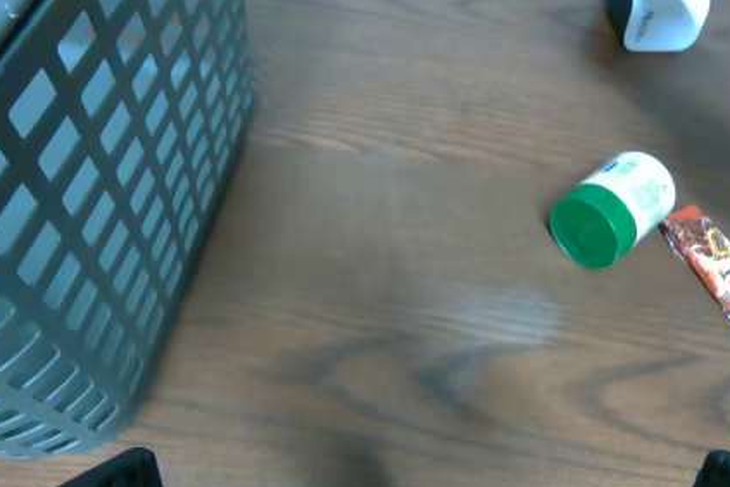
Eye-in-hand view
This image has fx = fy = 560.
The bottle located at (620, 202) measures 0.060 meters across.
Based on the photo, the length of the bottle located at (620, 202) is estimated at 0.101 meters.
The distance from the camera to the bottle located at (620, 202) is 0.419 meters.
